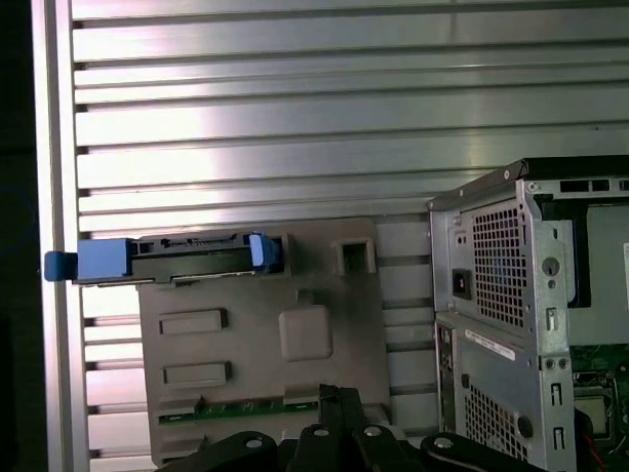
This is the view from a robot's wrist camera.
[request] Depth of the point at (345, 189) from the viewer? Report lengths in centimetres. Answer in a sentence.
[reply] The camera is separated from the point at (345, 189) by 37.9 cm.
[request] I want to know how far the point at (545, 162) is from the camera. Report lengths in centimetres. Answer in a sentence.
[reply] The point at (545, 162) appears at a camera distance of 20.9 cm.
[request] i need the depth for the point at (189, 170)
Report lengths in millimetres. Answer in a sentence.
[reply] From the viewpoint of this photo, the point at (189, 170) is 378 mm away.
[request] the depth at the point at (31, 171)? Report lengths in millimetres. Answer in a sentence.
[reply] The depth of the point at (31, 171) is 1190 mm.
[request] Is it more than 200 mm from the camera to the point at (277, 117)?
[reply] yes
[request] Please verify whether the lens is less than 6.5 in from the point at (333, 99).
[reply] no
